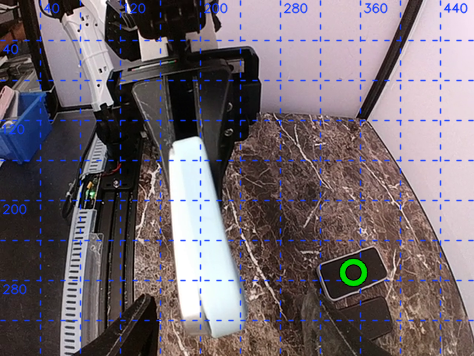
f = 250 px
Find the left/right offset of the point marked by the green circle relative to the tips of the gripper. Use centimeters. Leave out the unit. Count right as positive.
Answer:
+23
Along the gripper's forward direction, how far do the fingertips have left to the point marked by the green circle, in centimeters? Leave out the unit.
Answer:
24
